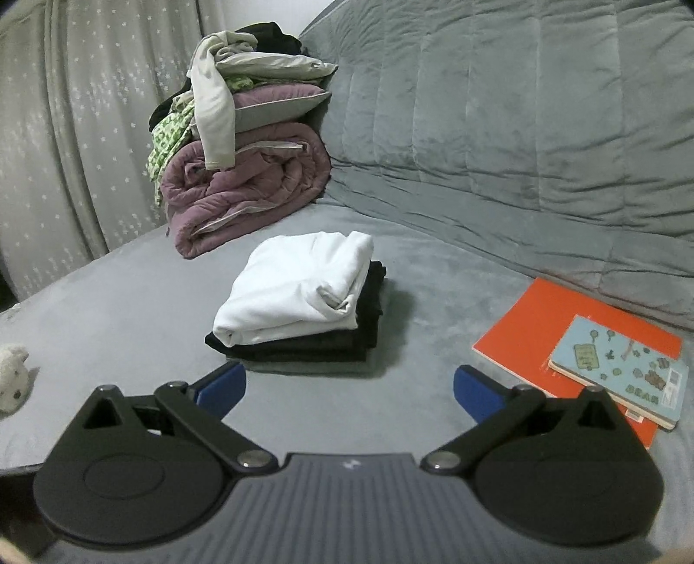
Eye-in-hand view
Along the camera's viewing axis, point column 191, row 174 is 763 millimeters out.
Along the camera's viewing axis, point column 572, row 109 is 307 millimeters out.
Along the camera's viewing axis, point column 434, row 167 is 571 millimeters out.
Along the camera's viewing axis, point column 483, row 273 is 439 millimeters out.
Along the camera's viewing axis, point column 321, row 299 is 301 millimeters out.
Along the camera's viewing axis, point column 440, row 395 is 294 millimeters out.
